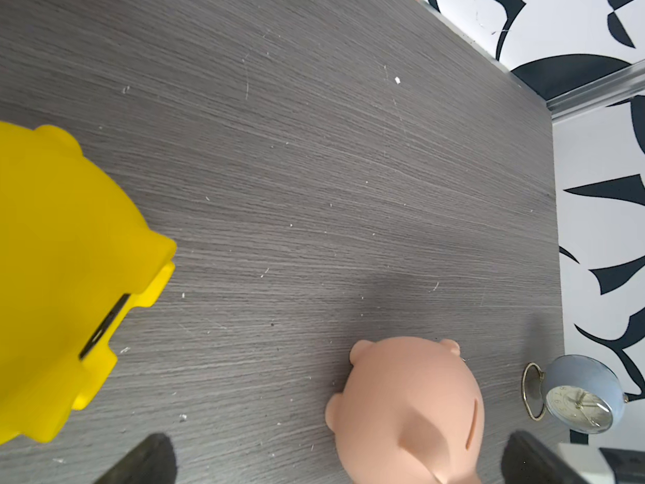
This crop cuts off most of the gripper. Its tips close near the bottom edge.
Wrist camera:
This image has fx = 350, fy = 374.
**Question:** Going 20 cm along the direction the fingers point: short of the peach-pink piggy bank still? (Y/N)
**Answer:** N

**Question:** Relative to my fingertips, how far to the side is the peach-pink piggy bank? Tell me briefly.
**Answer:** 4.8 cm to the right, approximately.

